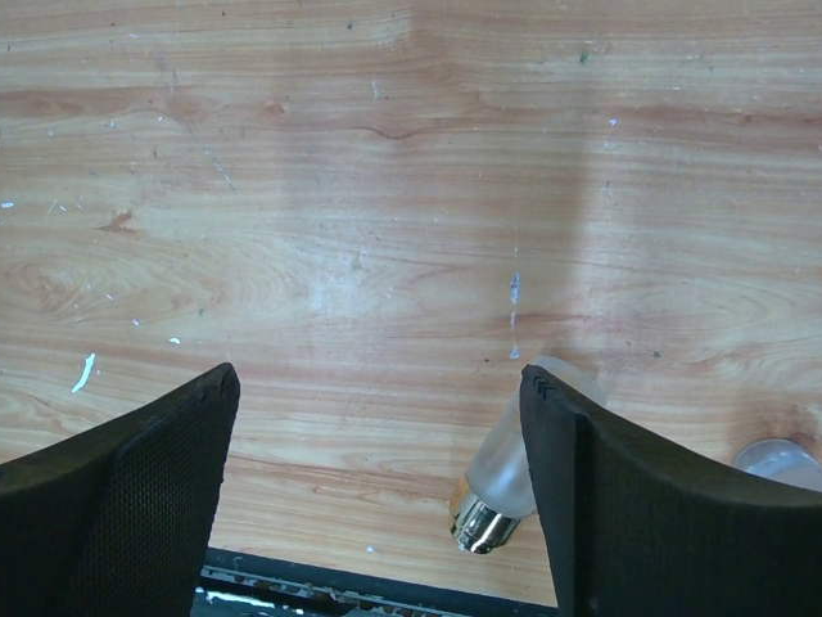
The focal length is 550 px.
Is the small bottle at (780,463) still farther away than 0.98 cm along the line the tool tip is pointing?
yes
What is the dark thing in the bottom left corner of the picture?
A black gripper finger
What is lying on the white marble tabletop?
The tabletop isn't white marble; it has a light brown wood-grain surface.
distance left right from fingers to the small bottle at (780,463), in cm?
right by 17.3 cm
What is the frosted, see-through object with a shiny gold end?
It looks like a small bottle lying on its side.
